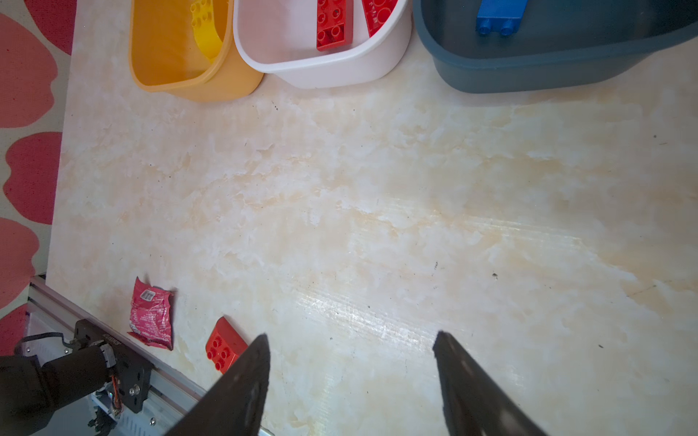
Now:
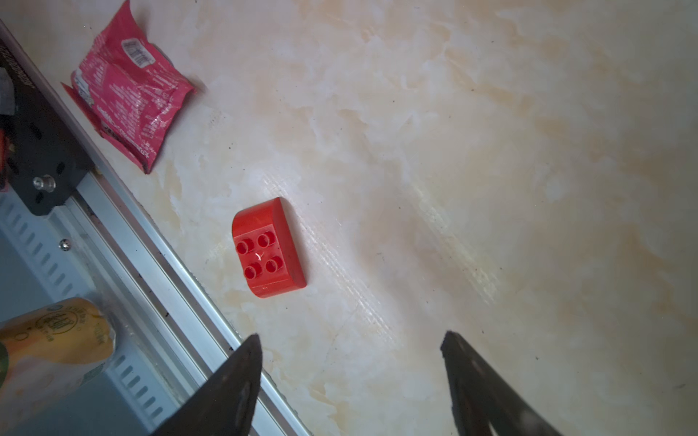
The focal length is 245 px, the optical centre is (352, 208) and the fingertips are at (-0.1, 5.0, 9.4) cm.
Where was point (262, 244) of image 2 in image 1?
[217, 346]
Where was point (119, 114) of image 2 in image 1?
[149, 329]
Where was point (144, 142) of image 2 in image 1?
[163, 334]
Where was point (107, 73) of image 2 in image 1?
[137, 314]
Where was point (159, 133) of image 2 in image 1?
[167, 325]
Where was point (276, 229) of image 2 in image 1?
[221, 333]
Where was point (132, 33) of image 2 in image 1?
[143, 288]
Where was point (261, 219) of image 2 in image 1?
[213, 333]
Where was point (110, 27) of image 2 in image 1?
[134, 293]
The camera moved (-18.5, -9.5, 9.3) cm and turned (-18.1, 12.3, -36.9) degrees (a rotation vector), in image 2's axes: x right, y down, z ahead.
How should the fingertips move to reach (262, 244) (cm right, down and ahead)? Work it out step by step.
Same point in image 1: (217, 346)
Lens distortion: small
With the camera's turn undone = (217, 346) rotated by (18.1, -12.3, 36.9) degrees = (112, 144)
Disparity in x = 112 - 262 = -150 px
Pixels from centre = 112 - 352 = -240 px
Depth = (focal length * move right - pixels from centre * move ahead) / disparity = (245 * (-18.5) - (-240) * 9.3) / (-150) = (-4532.5 - (-2232)) / (-150) = -2300.5 / (-150) = 15.3 cm
Right of the camera = (x - centre x) * depth / focal length = (262 - 352) * 15.3 / 245 = -5.6 cm
Down from the camera = (y - centre y) * depth / focal length = (244 - 208) * 15.3 / 245 = 2.2 cm
Offset = (right, down, depth) - fingertips = (-5.6, 2.2, 15.3) - (-0.1, 5.0, 9.4) = (-5.5, -2.8, 5.9) cm
If I closed now, would that point be between the fingertips? no
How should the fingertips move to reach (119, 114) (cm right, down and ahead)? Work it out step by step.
Same point in image 1: (149, 329)
Lens distortion: small
With the camera's turn undone = (149, 329) rotated by (18.1, -12.3, 36.9) degrees = (30, 73)
Disparity in x = 30 - 119 = -89 px
Pixels from centre = 30 - 352 = -322 px
Depth = (focal length * move right - pixels from centre * move ahead) / disparity = (245 * (-18.5) - (-322) * 9.3) / (-89) = (-4532.5 - (-2994.6)) / (-89) = -1537.9 / (-89) = 17.3 cm
Right of the camera: about -16.5 cm
Down from the camera: about -6.2 cm
Offset = (right, down, depth) - fingertips = (-16.5, -6.2, 17.3) - (-0.1, 5.0, 9.4) = (-16.4, -11.2, 7.9) cm
If I closed now, would that point be between the fingertips? no
